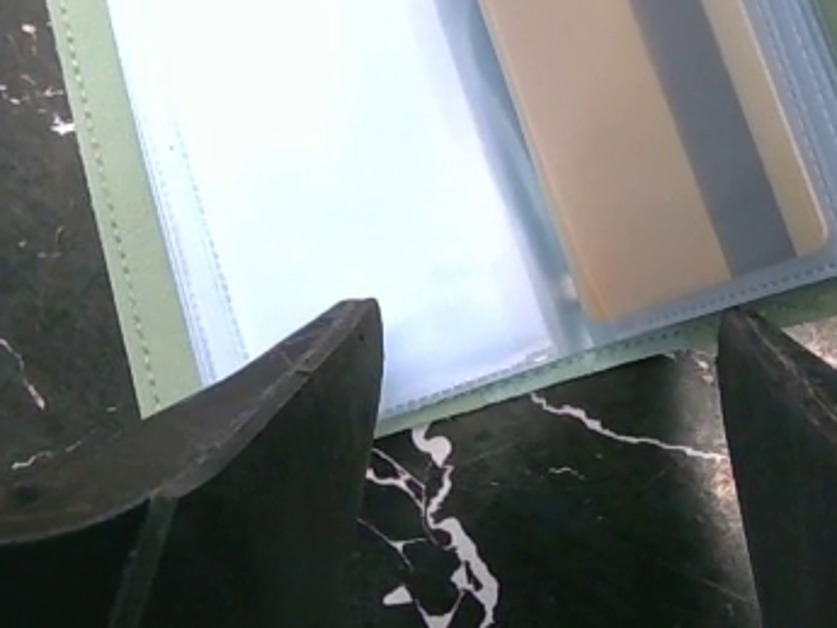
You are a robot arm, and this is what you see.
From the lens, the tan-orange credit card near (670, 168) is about 14.3 centimetres away.
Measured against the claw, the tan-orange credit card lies right.
